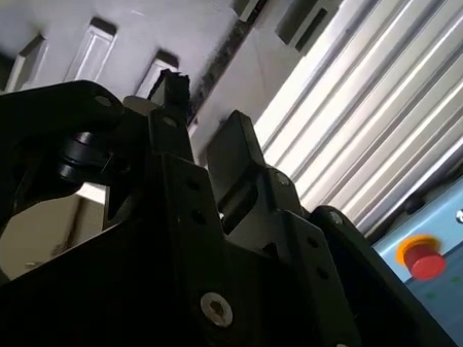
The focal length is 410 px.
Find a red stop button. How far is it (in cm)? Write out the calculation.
Pixel: (425, 264)
Endpoints: (416, 244), (433, 279)
Apparent size = √((433 − 416)² + (279 − 244)²) = 39 px
Physical size ≈ 3.0 cm
Depth = focal length × physical size ÷ apparent size = 410 × 3.0 ÷ 39 = 31.5 cm
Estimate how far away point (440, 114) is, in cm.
31.4
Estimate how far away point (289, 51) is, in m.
0.277
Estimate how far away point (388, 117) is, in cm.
31.5
